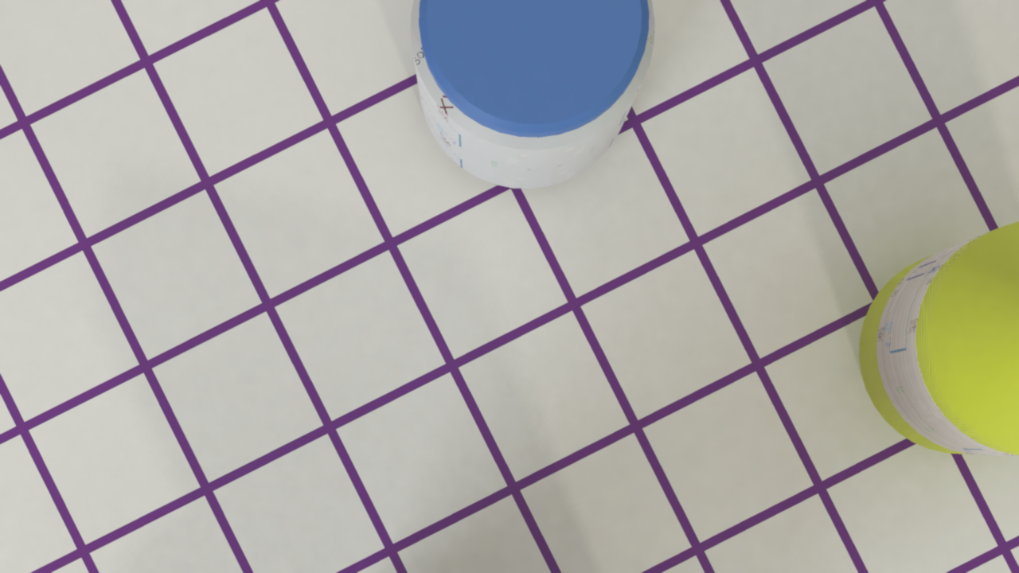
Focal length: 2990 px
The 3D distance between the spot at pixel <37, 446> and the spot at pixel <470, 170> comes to 15.2 cm.
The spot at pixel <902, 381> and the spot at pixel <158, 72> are 24.2 cm apart.
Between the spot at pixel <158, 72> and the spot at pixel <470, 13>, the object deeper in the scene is the spot at pixel <158, 72>.
